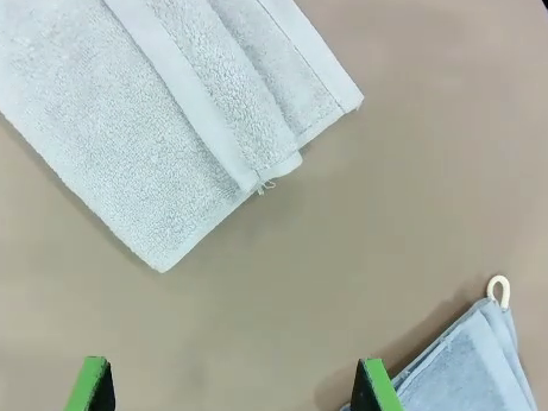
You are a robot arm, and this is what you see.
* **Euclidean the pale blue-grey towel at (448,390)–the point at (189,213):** 9.8 inches
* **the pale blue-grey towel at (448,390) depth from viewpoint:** 12.2 inches
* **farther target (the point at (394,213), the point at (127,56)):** the point at (394,213)
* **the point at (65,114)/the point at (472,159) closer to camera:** the point at (65,114)
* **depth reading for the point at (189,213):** 9.9 inches
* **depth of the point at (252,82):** 9.3 inches
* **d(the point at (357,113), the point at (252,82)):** 2.7 inches
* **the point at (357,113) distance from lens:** 10.1 inches
